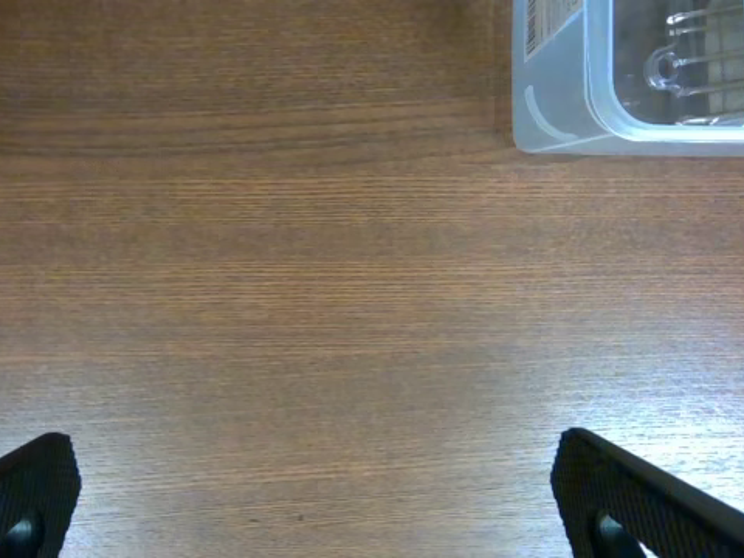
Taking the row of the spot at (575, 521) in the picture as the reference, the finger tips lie above it.
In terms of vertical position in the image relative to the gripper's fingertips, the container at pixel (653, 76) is further up.
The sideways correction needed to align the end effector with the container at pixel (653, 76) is 182 millimetres right.
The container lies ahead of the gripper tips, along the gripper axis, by 222 millimetres.
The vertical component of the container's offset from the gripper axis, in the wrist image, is 53 millimetres up.
